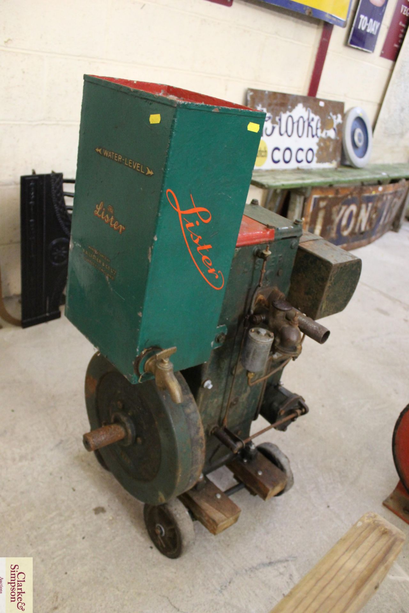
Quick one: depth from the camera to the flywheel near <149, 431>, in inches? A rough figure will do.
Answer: 64 inches
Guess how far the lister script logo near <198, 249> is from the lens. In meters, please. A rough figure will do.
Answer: 1.41 meters
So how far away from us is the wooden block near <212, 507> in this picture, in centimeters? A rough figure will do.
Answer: 175 centimeters
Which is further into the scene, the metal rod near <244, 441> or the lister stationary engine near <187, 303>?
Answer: the metal rod
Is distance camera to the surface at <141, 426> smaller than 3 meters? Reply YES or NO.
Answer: YES
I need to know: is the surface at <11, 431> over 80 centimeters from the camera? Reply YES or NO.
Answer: YES
